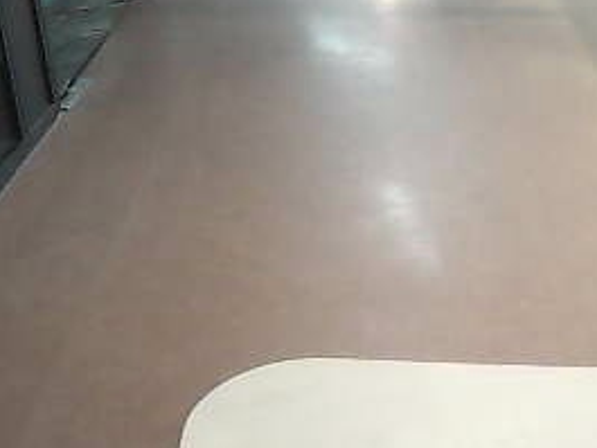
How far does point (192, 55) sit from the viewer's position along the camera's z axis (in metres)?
3.00

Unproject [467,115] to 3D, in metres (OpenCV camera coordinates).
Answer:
(0.419, -0.269, 2.503)

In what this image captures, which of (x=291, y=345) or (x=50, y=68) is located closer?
(x=291, y=345)

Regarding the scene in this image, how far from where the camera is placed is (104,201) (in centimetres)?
219.9

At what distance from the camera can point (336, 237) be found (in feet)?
6.57

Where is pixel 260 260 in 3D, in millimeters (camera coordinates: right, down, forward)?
(-72, 68, 1950)

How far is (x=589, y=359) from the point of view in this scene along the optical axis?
1605 millimetres

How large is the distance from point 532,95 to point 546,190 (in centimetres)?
53.4

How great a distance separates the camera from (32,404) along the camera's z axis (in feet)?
5.28

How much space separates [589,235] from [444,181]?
1.208 feet

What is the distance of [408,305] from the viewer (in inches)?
70.18

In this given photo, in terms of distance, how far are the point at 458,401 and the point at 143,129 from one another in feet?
7.20

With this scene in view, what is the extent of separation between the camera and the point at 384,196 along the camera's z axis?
2.15 m

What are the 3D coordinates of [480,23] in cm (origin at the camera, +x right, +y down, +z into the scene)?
(56.5, -62.2, 311.6)

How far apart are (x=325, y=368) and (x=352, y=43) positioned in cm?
266.1

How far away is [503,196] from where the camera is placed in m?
2.11

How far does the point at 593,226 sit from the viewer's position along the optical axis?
1981 millimetres

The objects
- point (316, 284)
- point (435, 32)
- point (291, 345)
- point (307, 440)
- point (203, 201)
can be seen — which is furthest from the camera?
point (435, 32)

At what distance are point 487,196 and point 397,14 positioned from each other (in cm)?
127.1

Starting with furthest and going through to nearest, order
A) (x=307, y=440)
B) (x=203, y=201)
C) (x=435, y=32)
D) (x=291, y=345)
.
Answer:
(x=435, y=32), (x=203, y=201), (x=291, y=345), (x=307, y=440)

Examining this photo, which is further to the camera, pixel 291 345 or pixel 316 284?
pixel 316 284

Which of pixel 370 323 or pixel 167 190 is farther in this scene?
pixel 167 190

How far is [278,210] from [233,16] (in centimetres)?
134.2
